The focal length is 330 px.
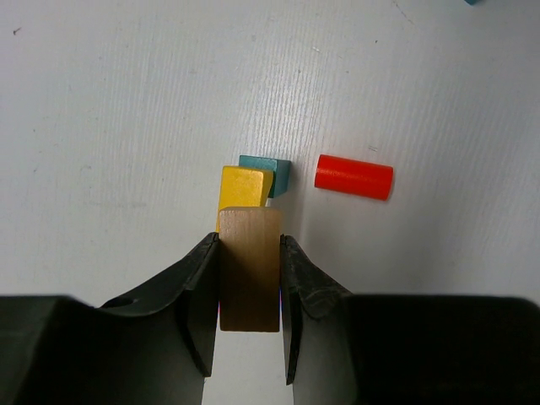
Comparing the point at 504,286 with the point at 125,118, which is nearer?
the point at 504,286

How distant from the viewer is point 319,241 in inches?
9.99

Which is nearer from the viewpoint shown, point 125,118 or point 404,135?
point 404,135

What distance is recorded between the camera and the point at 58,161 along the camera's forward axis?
301 mm

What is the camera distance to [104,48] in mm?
279

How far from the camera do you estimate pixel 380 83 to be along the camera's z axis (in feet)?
0.762

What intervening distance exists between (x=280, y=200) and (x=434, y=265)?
0.121 metres

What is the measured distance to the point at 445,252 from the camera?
234 mm

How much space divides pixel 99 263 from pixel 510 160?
0.336 metres

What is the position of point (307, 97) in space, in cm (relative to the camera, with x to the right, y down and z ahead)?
(3.3, -8.0, 24.5)

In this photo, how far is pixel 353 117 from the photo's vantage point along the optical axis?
0.784 feet

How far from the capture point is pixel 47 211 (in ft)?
1.016

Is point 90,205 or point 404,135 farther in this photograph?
point 90,205

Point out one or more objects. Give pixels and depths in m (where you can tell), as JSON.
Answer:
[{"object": "red cylinder", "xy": [353, 177], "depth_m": 0.224}, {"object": "table", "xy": [118, 102], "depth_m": 0.281}, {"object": "tan block", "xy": [249, 282]}, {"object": "yellow block", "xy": [245, 185], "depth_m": 0.185}, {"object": "teal cube", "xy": [273, 174], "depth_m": 0.207}]

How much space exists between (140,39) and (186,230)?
162 millimetres

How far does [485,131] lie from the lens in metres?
0.220

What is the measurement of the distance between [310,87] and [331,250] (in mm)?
122

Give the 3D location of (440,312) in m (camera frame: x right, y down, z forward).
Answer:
(0.018, 0.011, 0.034)
